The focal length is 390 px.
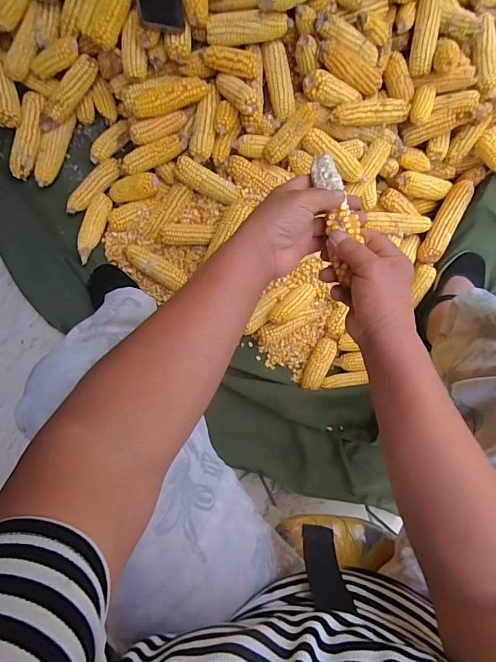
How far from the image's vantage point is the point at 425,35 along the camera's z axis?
0.767m

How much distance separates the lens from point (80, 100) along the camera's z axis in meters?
0.754

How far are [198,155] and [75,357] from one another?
54.2 centimetres

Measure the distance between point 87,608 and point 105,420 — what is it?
98mm

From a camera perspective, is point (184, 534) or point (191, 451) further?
point (191, 451)

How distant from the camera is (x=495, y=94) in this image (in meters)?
0.802

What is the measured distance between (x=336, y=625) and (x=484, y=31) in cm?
102.1

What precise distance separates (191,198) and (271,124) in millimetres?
208

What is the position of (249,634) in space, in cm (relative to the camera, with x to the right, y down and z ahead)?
(0.1, 18.8, 24.0)

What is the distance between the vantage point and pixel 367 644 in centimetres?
24.6

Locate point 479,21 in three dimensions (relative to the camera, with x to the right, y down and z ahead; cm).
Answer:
(45.1, -60.1, 75.3)

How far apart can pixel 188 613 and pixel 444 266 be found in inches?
31.42

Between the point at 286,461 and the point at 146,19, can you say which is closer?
the point at 146,19

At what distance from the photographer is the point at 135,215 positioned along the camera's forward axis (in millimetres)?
769

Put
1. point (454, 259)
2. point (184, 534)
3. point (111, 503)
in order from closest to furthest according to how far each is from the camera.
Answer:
1. point (111, 503)
2. point (184, 534)
3. point (454, 259)

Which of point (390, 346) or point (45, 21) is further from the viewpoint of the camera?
point (45, 21)

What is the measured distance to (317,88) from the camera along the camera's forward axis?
711 mm

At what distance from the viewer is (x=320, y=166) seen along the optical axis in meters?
0.413

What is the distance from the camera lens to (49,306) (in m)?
0.769

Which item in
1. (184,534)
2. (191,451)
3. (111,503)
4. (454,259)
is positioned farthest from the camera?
(454,259)

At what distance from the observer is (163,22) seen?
0.662 metres

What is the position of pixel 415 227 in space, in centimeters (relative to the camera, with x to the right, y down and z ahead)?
(36.1, -22.2, 83.5)

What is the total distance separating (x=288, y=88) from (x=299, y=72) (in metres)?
0.042
